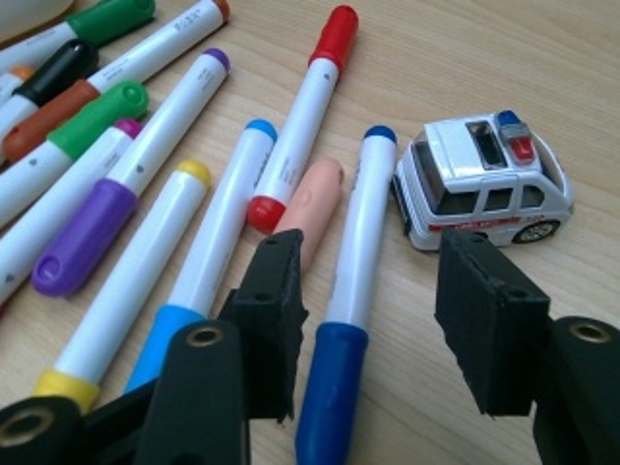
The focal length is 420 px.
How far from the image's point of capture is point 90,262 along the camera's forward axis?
158 millimetres

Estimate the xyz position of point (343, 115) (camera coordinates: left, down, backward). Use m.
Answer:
(-0.016, -0.055, -0.199)

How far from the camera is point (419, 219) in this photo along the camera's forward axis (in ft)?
0.486

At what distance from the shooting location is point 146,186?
179 mm

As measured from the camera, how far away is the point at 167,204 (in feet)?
0.535

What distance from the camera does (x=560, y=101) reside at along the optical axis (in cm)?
19.4

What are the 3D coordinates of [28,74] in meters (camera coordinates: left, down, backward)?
(0.136, -0.076, -0.210)

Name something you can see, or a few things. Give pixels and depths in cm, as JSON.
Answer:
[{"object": "toy police van", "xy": [481, 179], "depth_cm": 13.0}, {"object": "dark blue marker", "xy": [351, 291], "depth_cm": 14.1}]

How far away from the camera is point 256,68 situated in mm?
220

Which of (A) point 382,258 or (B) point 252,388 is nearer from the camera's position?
(B) point 252,388

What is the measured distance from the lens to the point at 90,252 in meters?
0.158

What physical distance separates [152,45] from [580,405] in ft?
0.745

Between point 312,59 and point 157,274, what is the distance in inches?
4.79

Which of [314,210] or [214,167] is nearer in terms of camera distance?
[314,210]

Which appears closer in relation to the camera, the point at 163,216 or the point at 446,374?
the point at 446,374

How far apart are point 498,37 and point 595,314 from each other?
15.4 cm

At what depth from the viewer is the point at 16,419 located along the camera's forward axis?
0.058 meters

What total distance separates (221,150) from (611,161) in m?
0.172
